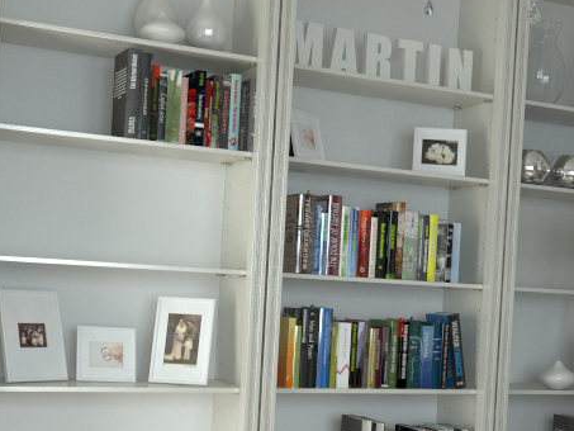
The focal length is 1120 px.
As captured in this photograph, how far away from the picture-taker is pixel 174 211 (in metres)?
4.17

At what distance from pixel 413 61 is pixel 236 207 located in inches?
35.2

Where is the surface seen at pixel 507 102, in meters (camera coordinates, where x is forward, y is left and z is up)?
(4.31, -0.85, 0.44)

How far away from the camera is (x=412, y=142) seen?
4564 mm

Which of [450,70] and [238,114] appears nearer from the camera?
[238,114]

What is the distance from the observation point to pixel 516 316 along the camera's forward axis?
474cm

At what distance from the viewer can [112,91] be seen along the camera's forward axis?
4097mm

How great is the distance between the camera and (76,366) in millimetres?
3867

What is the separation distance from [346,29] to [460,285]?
1.05 metres

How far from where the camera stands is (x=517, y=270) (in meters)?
4.75

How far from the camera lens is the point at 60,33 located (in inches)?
147

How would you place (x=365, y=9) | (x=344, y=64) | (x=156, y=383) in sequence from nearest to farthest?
1. (x=156, y=383)
2. (x=344, y=64)
3. (x=365, y=9)

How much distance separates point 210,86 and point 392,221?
0.83 m

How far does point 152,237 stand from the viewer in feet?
13.6

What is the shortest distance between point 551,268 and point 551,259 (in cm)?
4

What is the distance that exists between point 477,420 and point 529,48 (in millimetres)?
1562

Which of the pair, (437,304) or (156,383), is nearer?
(156,383)

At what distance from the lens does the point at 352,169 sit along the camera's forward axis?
4123 mm

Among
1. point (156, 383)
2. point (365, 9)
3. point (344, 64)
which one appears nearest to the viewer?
point (156, 383)

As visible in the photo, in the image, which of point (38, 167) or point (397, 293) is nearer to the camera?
point (38, 167)

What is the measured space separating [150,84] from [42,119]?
442 millimetres

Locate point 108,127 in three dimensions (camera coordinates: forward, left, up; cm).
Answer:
(409, 62, 31)

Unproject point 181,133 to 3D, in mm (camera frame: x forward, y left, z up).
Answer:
(3850, 347, 270)
